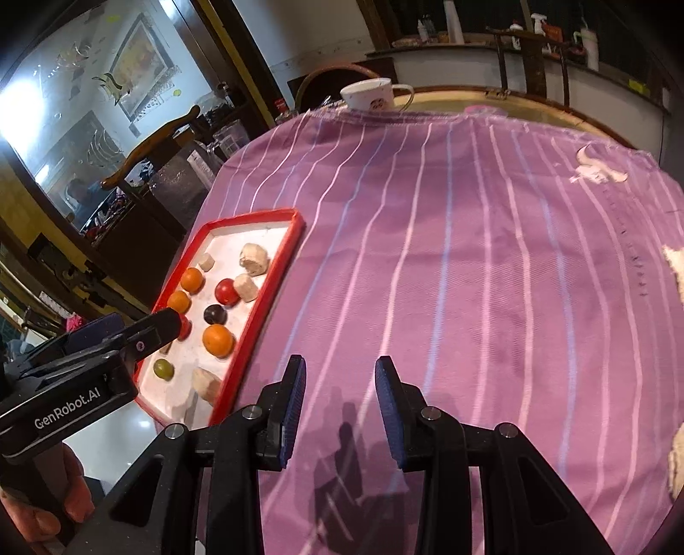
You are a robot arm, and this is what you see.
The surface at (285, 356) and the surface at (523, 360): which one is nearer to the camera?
The surface at (523, 360).
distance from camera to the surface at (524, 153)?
Approx. 0.291 metres.
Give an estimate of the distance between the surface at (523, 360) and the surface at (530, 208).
Approx. 0.183 metres.
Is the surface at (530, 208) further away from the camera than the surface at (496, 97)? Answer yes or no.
No.
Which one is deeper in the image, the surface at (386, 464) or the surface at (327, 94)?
The surface at (327, 94).
